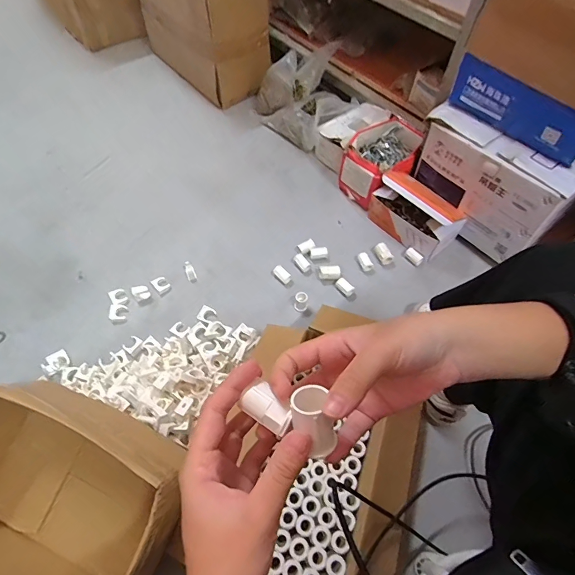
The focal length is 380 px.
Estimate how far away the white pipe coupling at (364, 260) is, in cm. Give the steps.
Endpoints: (359, 253), (370, 271)
Physical size: about 4.8 cm
Size in pixels = sqrt((370 - 359)^2 + (271 - 253)^2) = 21 px
Depth = focal length * physical size / size in pixels = 380 * 4.8 / 21 = 86.9 cm
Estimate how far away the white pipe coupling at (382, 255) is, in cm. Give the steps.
Endpoints: (376, 244), (389, 264)
Physical size: about 5.5 cm
Size in pixels = sqrt((389 - 376)^2 + (264 - 244)^2) = 24 px
Depth = focal length * physical size / size in pixels = 380 * 5.5 / 24 = 87.1 cm
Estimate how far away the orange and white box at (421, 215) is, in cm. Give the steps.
Endpoints: (375, 189), (450, 243)
Physical size: about 20.9 cm
Size in pixels = sqrt((450 - 375)^2 + (243 - 189)^2) = 92 px
Depth = focal length * physical size / size in pixels = 380 * 20.9 / 92 = 86.3 cm
